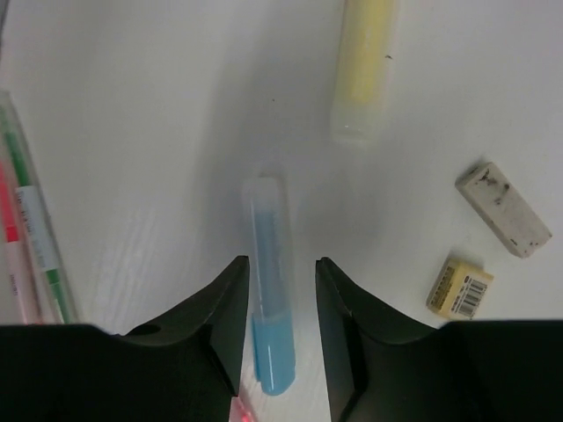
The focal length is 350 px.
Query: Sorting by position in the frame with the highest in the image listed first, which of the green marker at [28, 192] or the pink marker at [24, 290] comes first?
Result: The green marker.
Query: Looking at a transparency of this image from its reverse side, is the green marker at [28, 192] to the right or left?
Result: Right.
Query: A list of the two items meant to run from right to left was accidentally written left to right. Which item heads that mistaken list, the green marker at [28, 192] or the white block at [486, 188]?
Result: The green marker.
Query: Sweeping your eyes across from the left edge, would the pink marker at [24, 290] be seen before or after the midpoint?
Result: Before.
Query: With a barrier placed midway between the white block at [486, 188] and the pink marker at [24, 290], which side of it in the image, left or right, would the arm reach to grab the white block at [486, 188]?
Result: Right.
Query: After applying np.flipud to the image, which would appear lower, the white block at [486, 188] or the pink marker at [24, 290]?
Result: The white block.
